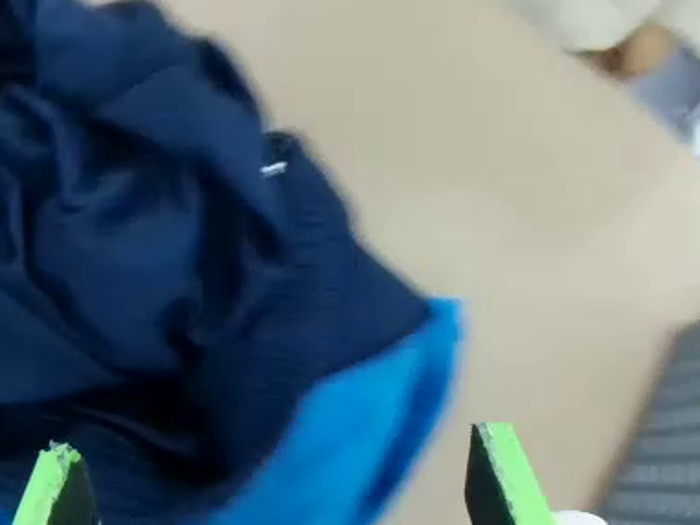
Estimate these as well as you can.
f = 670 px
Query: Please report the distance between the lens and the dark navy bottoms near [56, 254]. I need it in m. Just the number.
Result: 0.178
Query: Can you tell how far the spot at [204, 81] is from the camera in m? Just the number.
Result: 0.206
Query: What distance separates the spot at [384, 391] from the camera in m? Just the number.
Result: 0.249
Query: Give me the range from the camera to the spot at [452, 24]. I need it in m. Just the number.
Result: 0.417
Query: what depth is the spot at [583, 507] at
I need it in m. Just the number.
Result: 0.346
